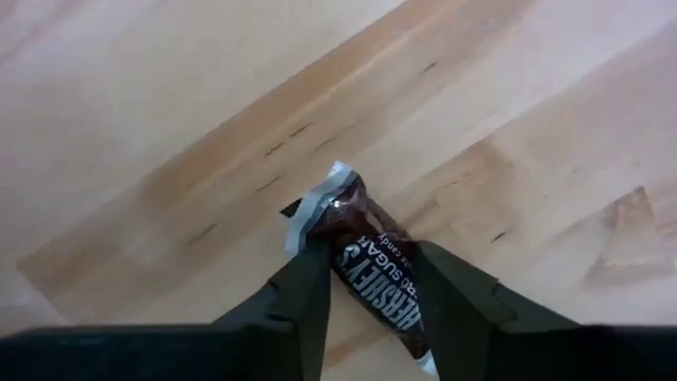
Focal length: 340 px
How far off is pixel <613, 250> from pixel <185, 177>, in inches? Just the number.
5
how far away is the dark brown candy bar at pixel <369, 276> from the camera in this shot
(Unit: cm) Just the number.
9
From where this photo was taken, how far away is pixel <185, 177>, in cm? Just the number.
9
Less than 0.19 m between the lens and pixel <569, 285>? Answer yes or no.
Yes.
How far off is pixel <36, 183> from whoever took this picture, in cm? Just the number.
9
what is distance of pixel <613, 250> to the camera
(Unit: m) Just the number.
0.10
